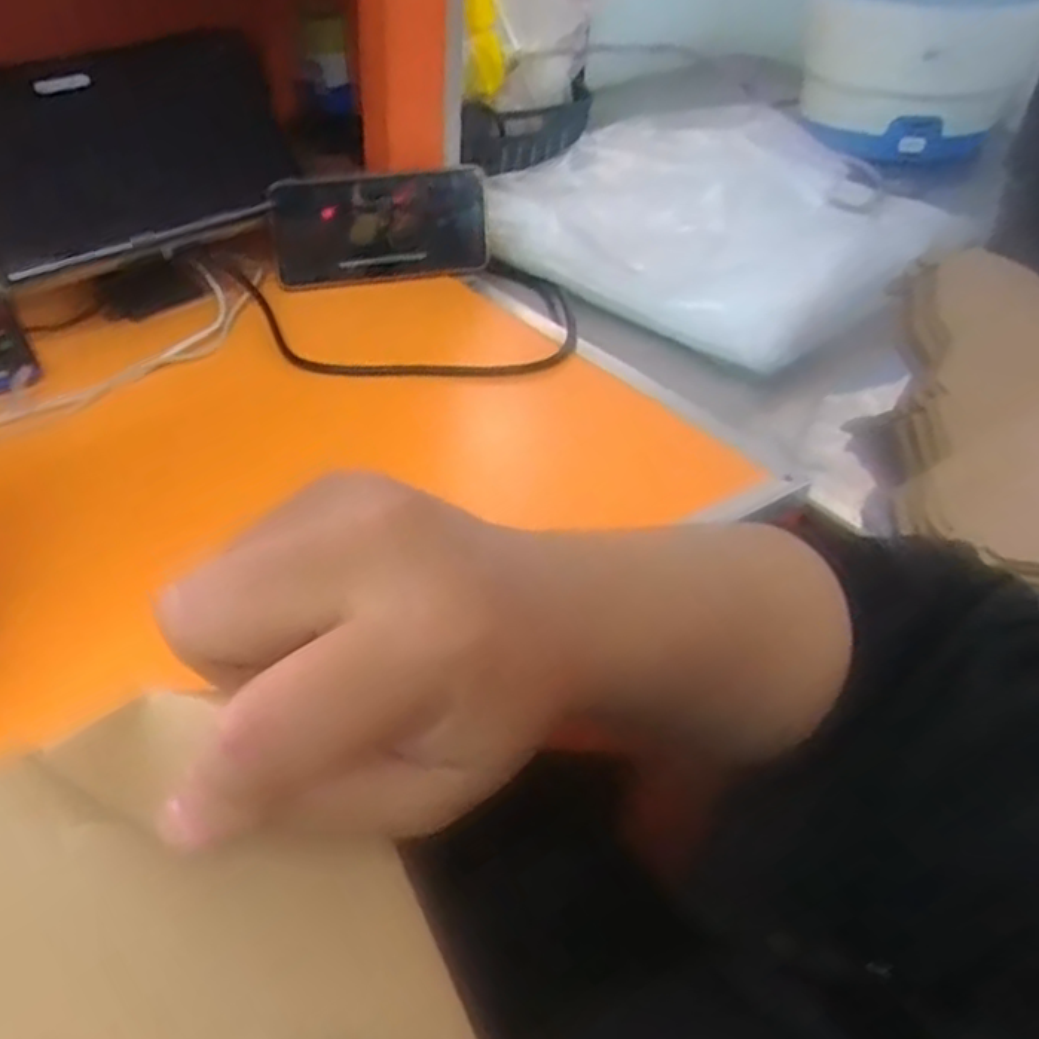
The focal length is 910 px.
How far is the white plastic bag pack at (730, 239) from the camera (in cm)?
74.9
